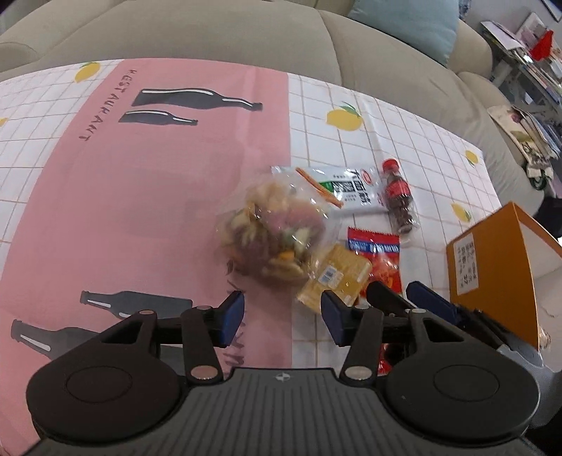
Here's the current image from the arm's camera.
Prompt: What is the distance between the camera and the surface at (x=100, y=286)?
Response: 17.4 cm

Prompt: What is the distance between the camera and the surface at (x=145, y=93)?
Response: 28.0 cm

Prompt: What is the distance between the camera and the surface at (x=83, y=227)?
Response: 18.9 cm

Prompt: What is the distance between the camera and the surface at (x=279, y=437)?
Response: 4.0 cm

